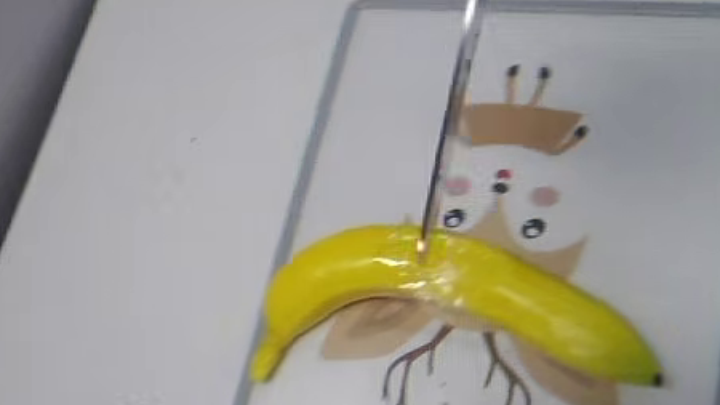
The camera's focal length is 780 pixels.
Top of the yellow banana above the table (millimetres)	39
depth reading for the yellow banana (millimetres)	330
